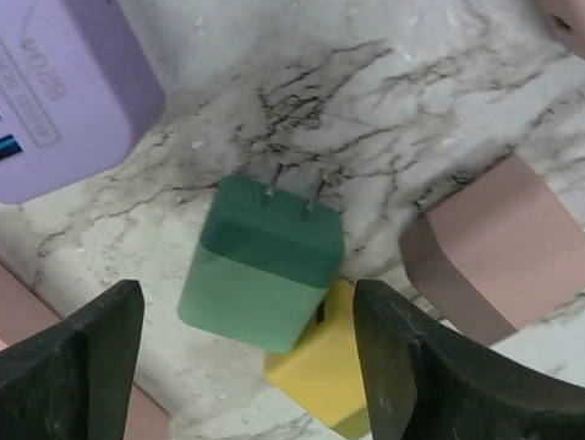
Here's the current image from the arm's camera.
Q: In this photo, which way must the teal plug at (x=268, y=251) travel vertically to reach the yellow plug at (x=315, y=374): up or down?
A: Down.
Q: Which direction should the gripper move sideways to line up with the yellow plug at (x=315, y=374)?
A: Right.
